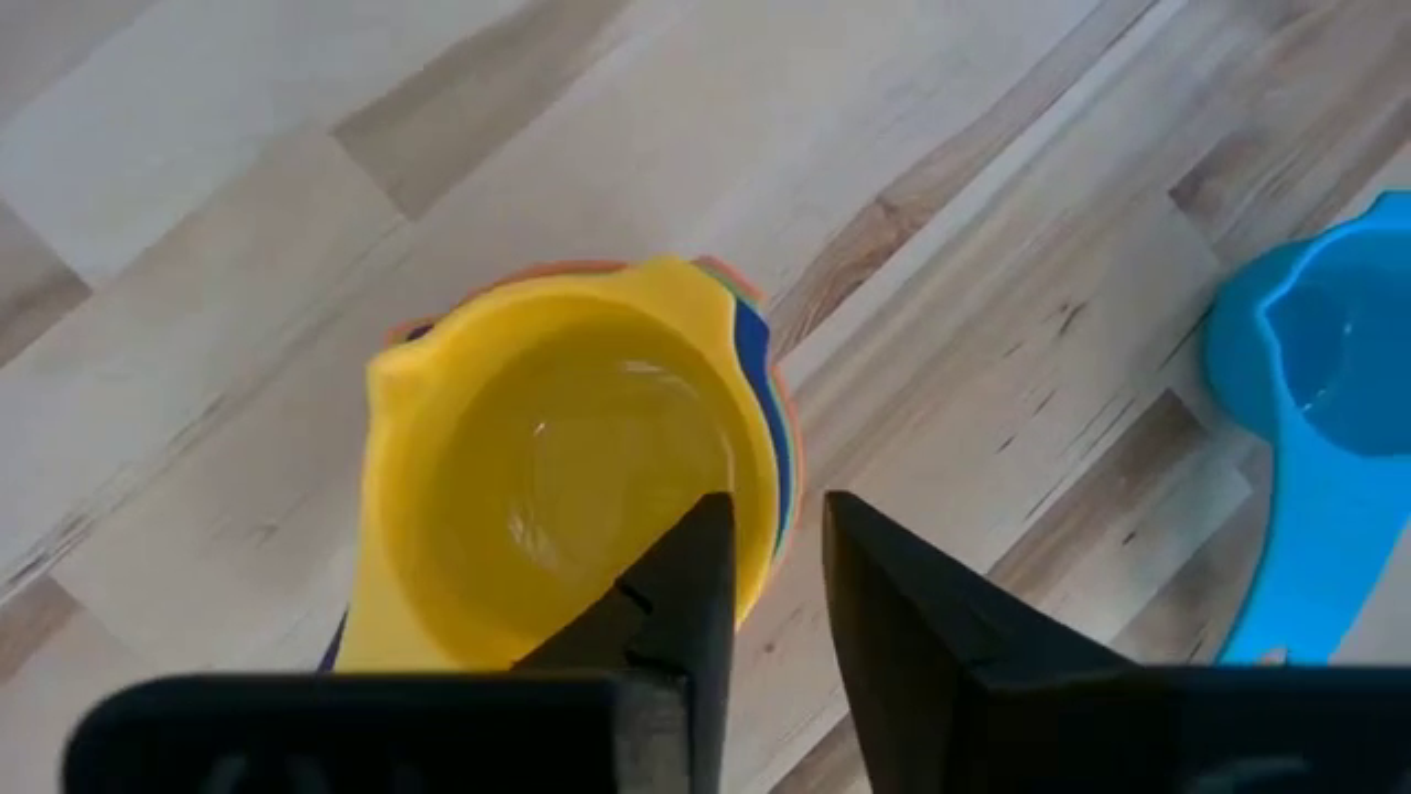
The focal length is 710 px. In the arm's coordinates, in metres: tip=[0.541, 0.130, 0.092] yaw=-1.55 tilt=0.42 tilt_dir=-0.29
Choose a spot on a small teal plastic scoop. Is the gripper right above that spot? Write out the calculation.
Small teal plastic scoop: pixel (1310, 318)
Going straight down, the gripper lands at: (755, 503)
Gap right in the image ≈ 0.180 m
Gap up in the image ≈ 0.047 m
Image right, in the arm's axes = (cos(yaw), sin(yaw)) = (cos(-1.55), sin(-1.55)) = (0.021, -1.000)
Image up, in the arm's axes = (-sin(yaw), cos(yaw)) = (1.000, 0.021)
Move = gap right × image right + gap up × image up = 0.180 × (0.021, -1.000) + 0.047 × (1.000, 0.021) = (0.051, -0.179) m
Target = tip + move = (0.541, 0.130) + (0.051, -0.179) = (0.592, -0.049) m
Length of the move = √(0.051² + (-0.179)²) = 0.186 m
Lined up (within 0.02 m)? 0.186 ≥ 0.02, so no
